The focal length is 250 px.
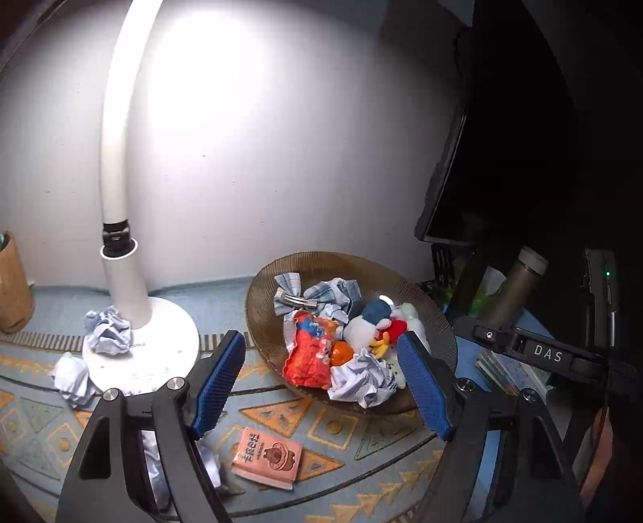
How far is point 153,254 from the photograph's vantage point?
27.5cm

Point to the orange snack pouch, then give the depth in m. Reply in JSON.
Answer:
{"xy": [308, 354], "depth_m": 0.244}

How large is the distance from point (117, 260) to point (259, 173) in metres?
0.193

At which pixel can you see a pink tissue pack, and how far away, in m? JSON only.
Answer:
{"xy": [267, 457], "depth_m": 0.164}

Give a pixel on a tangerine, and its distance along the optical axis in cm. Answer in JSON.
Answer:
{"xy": [342, 353], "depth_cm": 26.7}

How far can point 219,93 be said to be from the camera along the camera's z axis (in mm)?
206

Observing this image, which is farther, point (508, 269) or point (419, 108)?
point (508, 269)

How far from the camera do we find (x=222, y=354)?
0.299 feet

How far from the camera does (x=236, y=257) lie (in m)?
0.333

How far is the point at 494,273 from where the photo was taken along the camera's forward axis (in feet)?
1.452

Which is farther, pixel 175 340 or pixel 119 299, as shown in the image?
pixel 175 340

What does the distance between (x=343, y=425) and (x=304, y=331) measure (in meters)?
0.114

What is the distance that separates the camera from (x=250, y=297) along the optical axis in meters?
0.266

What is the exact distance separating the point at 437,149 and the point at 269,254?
1.092 ft

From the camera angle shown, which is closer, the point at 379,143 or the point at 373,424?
the point at 373,424

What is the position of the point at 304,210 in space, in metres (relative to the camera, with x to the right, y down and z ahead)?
(-0.020, -0.080, 0.336)

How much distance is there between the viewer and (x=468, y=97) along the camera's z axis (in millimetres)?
201

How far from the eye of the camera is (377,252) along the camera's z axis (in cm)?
43.6

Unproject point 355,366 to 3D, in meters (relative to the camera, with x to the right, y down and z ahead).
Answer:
(0.037, 0.100, 0.238)

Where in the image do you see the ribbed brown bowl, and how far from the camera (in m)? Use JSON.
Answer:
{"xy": [265, 282], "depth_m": 0.315}

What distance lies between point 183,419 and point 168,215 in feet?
0.895
